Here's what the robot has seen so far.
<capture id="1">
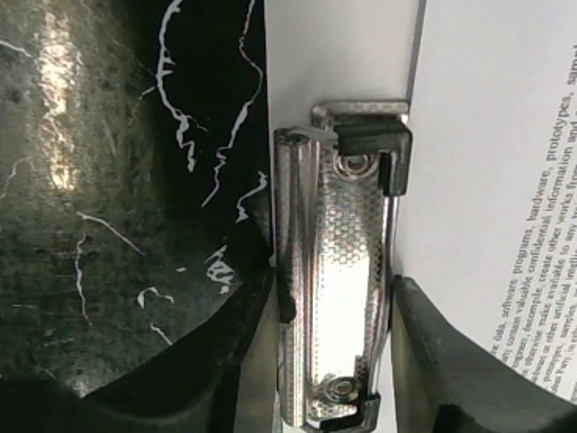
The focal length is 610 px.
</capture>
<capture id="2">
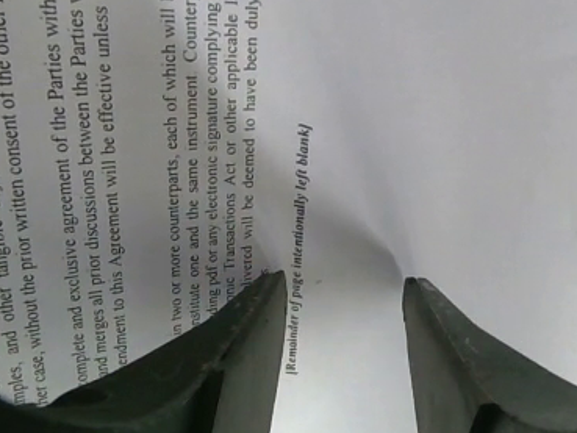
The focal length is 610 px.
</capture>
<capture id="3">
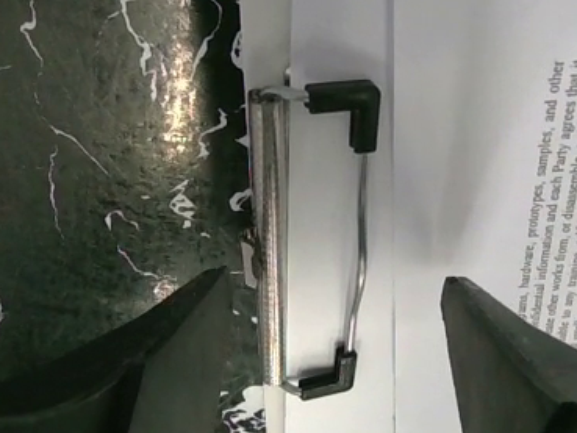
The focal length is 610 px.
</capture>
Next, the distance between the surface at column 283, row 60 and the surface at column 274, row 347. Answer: 83 millimetres
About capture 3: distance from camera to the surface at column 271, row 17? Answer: 127 millimetres
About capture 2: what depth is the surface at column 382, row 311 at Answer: 168 millimetres
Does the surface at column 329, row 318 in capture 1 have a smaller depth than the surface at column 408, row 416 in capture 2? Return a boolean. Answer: True
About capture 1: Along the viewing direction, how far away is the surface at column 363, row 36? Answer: 122 millimetres
